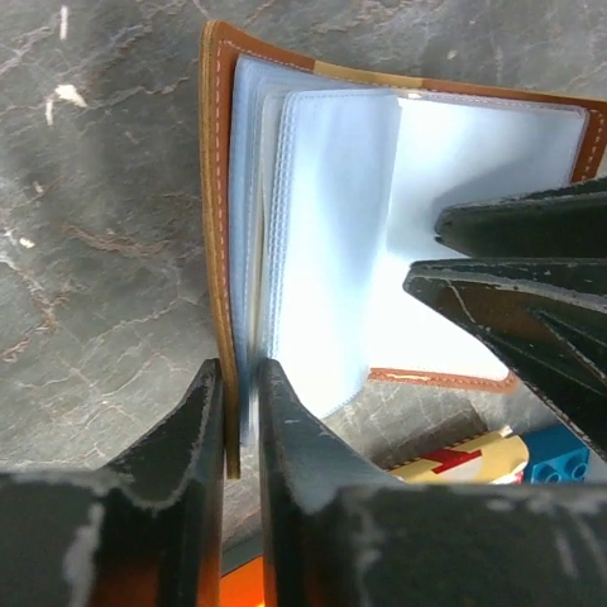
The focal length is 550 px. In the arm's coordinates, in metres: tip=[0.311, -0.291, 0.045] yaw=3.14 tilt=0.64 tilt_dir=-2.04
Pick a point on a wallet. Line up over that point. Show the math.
Wallet: pixel (342, 148)
Spot straight below the gripper: (207, 328)
Offset right in the image ≈ 0.028 m
Offset up in the image ≈ 0.059 m
Image right, in the arm's axes = (cos(yaw), sin(yaw)) = (cos(3.14), sin(3.14)) = (-1.000, 0.002)
Image up, in the arm's axes = (-sin(yaw), cos(yaw)) = (-0.002, -1.000)
Move = offset right × image right + offset up × image up = 0.028 × (-1.000, 0.002) + 0.059 × (-0.002, -1.000) = (-0.028, -0.059) m
Goal = tip + move = (0.311, -0.291) + (-0.028, -0.059) = (0.283, -0.350) m
Length of the move = √((-0.028)² + (-0.059)²) = 0.065 m
Lined up before moving (within 0.02 m)? 0.065 ≥ 0.02, so no
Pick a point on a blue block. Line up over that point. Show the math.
Blue block: pixel (558, 462)
Spot straight below the gripper: (207, 328)
Offset right in the image ≈ 0.156 m
Offset up in the image ≈ -0.080 m
Image right, in the arm's axes = (cos(yaw), sin(yaw)) = (cos(3.14), sin(3.14)) = (-1.000, 0.002)
Image up, in the arm's axes = (-sin(yaw), cos(yaw)) = (-0.002, -1.000)
Move = offset right × image right + offset up × image up = 0.156 × (-1.000, 0.002) + (-0.080) × (-0.002, -1.000) = (-0.156, 0.080) m
Goal = tip + move = (0.311, -0.291) + (-0.156, 0.080) = (0.155, -0.211) m
Length of the move = √((-0.156)² + 0.080²) = 0.175 m
Lined up before moving (within 0.02 m)? 0.175 ≥ 0.02, so no
